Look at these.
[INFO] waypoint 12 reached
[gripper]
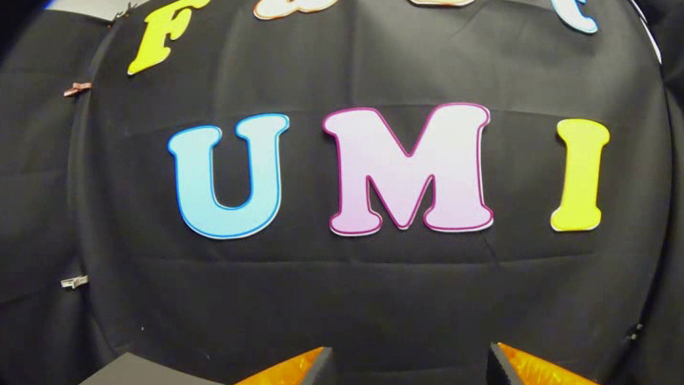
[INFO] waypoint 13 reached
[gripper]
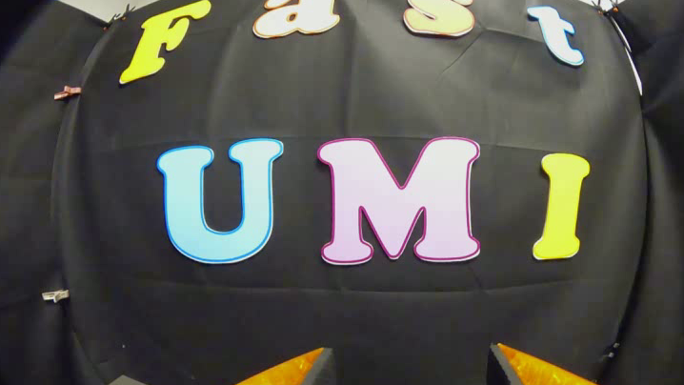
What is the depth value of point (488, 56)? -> 26.9 centimeters
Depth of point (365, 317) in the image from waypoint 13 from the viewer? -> 26.2 centimeters
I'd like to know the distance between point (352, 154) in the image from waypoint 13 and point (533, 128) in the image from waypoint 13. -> 19.1 centimeters
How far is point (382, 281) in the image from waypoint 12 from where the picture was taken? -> 26.5 centimeters
